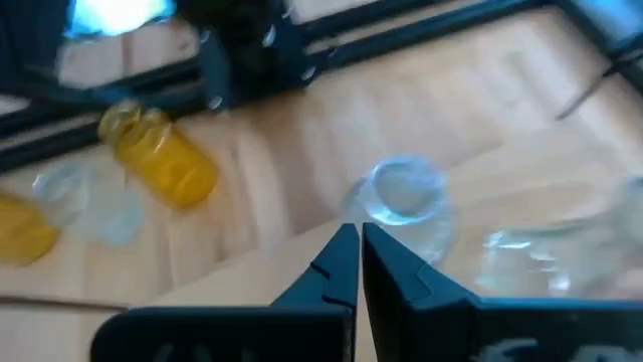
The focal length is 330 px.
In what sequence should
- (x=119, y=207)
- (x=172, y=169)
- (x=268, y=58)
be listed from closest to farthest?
(x=172, y=169)
(x=119, y=207)
(x=268, y=58)

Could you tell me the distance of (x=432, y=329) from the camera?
0.160 ft

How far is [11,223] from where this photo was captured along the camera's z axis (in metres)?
0.297

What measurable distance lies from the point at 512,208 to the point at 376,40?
0.808 ft

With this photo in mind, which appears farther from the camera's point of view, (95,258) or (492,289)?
(95,258)

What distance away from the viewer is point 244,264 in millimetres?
254

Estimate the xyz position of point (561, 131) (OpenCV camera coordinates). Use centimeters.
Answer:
(19.8, -4.2, 27.5)

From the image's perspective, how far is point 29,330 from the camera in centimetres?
29.4

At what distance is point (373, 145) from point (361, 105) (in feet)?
0.175

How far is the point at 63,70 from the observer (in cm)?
43.0

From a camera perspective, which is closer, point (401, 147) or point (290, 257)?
point (290, 257)

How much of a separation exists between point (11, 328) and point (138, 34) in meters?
0.371

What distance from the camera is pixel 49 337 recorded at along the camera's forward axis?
0.290m

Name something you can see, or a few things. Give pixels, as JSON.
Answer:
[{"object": "ribbed clear vase", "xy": [408, 191]}]

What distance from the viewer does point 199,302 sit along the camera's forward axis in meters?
0.246

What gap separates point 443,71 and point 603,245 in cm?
22.8

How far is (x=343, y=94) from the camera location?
0.370 metres

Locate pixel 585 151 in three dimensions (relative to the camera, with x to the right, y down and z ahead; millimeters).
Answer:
(212, -25, 266)
